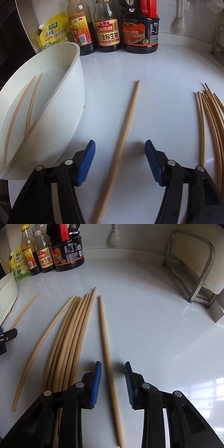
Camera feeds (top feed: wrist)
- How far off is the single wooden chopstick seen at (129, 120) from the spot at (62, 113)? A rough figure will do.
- About 88 mm.
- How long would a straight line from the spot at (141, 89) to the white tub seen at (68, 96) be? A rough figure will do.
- About 120 mm.
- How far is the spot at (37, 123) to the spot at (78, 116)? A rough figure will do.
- About 73 mm.
